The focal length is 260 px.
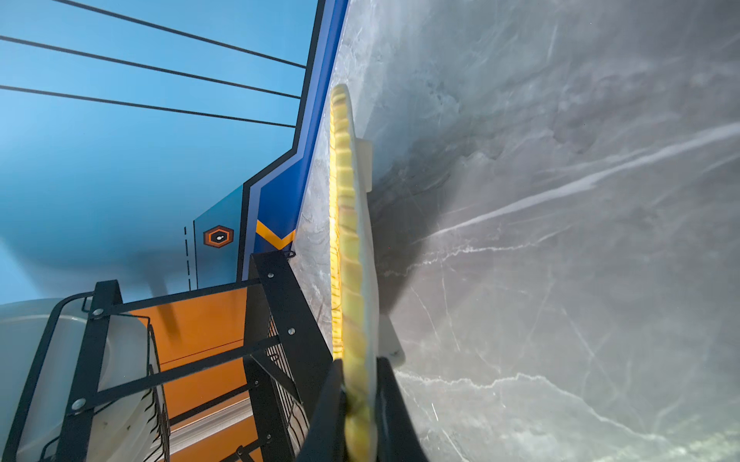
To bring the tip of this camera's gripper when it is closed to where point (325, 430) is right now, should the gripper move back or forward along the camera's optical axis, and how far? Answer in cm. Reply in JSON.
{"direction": "back", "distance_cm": 3.2}

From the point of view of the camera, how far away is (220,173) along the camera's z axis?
0.358 m

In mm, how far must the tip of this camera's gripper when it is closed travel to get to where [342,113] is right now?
98

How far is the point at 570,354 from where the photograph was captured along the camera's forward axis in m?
0.135

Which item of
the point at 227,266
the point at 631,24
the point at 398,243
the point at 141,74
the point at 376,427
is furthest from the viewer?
the point at 227,266

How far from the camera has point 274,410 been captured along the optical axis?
494mm

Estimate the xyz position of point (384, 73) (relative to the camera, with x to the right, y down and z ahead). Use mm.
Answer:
(20, -128, 233)

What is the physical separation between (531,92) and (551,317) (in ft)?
0.376

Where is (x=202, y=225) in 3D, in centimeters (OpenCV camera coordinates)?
(-24.2, -0.1, 39.5)

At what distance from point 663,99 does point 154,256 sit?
0.526 meters

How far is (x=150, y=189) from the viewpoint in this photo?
0.328 m

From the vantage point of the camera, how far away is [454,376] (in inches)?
7.63

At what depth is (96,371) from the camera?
0.793 feet

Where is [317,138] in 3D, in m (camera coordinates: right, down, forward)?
(-0.060, -0.110, 0.350)

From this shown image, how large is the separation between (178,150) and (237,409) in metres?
0.892

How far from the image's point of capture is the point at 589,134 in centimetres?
12.4

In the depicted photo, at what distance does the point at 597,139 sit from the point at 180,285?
1.815 ft

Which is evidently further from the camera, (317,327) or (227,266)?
(227,266)

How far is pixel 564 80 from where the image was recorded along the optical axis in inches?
5.08

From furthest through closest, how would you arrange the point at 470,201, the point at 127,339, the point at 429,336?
the point at 127,339, the point at 429,336, the point at 470,201

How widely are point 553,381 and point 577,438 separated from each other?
2.6 cm

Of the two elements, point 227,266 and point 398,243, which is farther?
point 227,266

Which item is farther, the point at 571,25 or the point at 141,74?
the point at 141,74

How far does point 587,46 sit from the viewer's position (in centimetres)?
12.1

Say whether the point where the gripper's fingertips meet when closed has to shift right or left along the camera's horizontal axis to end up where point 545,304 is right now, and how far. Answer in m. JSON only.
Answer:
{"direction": "right", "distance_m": 0.101}

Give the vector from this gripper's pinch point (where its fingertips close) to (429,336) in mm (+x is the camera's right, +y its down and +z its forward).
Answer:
(55, 34, 116)

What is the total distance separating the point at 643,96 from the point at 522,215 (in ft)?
0.217
